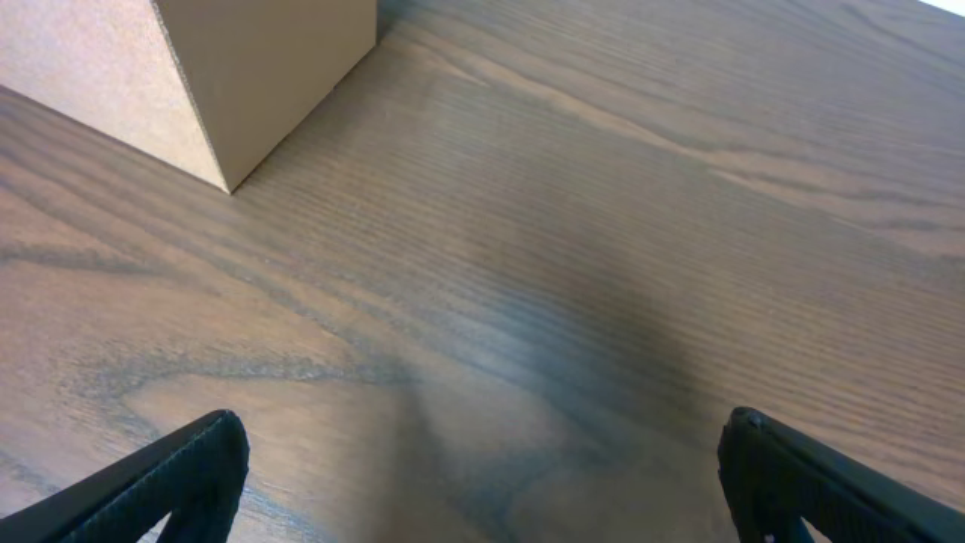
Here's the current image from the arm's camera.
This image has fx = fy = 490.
Question: How much approach distance remains between the fingertips and the cardboard box seen at x=192, y=76?
Answer: The axial distance from the jaws to the cardboard box seen at x=192, y=76 is 11.3 cm.

Question: Is the robot's tool lined up with the cardboard box seen at x=192, y=76, allowing 5 cm of error? Yes or no?
Answer: No.

